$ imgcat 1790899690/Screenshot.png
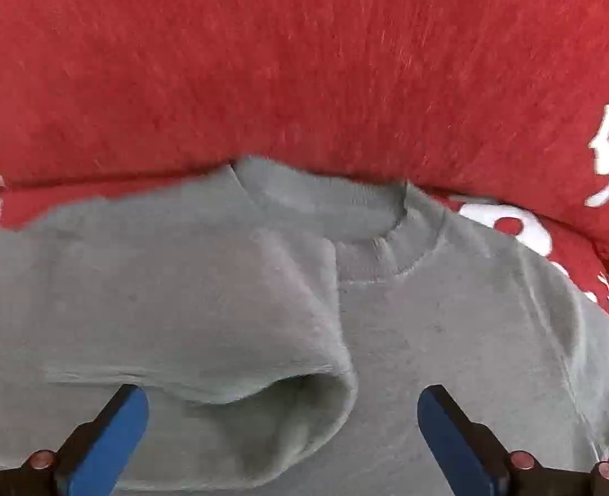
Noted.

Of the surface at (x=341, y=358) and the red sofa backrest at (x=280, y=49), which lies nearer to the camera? the surface at (x=341, y=358)
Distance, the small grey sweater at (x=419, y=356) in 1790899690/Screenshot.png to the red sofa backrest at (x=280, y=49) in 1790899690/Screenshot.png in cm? approx. 19.0 centimeters
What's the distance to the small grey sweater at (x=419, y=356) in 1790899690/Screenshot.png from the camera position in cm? approx. 16.9 centimeters
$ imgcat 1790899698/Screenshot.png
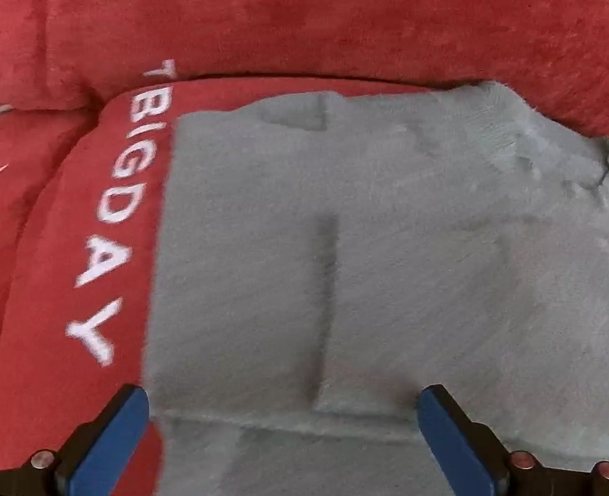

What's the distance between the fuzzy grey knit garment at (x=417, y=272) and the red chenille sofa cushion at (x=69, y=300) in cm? approx. 18.3 centimeters
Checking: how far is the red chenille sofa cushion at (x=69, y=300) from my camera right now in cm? approx. 16.0 centimeters
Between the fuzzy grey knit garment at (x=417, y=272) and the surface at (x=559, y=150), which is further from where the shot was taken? the surface at (x=559, y=150)
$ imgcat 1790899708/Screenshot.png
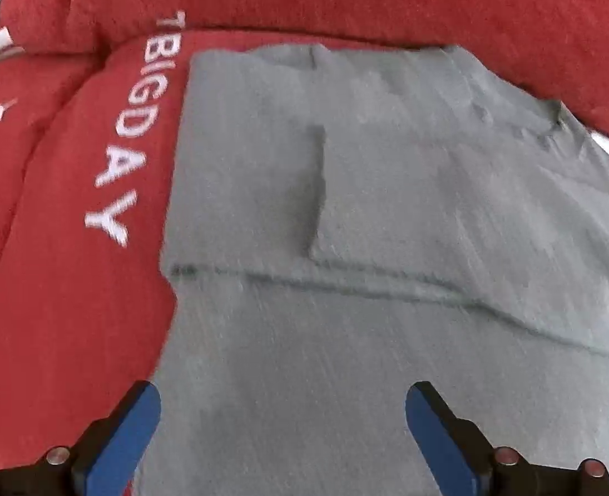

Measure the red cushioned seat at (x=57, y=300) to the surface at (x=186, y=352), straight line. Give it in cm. approx. 9.4 centimeters
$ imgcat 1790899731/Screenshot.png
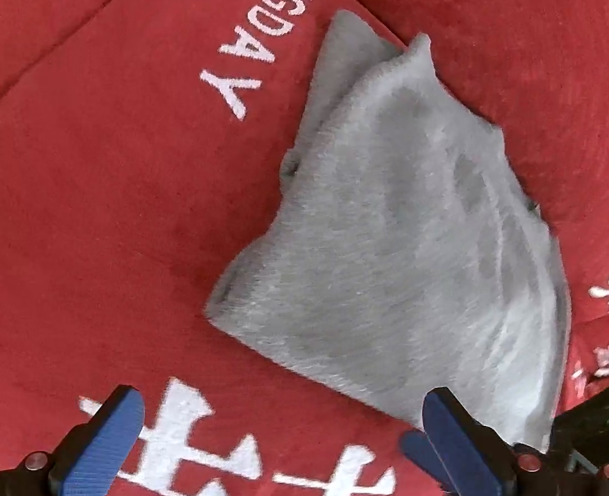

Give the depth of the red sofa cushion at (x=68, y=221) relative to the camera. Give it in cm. approx. 13.8 centimeters
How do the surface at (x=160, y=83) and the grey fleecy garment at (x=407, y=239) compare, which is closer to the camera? the surface at (x=160, y=83)
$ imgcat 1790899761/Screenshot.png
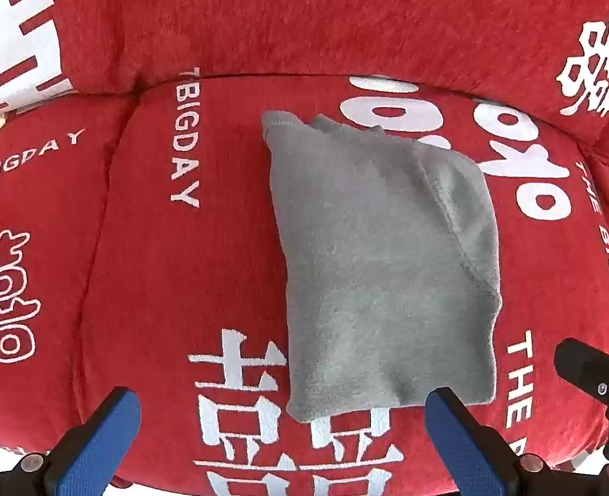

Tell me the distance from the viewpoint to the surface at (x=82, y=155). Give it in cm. approx. 38.5 centimeters
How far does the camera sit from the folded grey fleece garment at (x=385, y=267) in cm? approx. 28.5 centimeters
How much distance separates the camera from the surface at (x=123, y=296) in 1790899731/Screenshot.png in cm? approx. 14.4 centimeters
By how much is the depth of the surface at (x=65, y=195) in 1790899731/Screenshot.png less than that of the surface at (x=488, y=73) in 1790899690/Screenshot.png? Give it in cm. 4.9 centimeters
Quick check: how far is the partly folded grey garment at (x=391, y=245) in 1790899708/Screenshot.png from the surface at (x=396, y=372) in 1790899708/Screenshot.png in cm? approx. 6.0 centimeters
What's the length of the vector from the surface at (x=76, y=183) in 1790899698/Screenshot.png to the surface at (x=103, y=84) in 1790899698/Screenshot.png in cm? approx. 9.3 centimeters
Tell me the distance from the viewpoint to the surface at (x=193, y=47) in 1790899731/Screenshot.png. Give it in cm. approx. 18.7 centimeters
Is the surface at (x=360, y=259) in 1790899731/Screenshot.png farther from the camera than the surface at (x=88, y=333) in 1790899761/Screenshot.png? no
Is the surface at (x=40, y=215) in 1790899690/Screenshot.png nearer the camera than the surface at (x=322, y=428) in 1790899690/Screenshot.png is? no
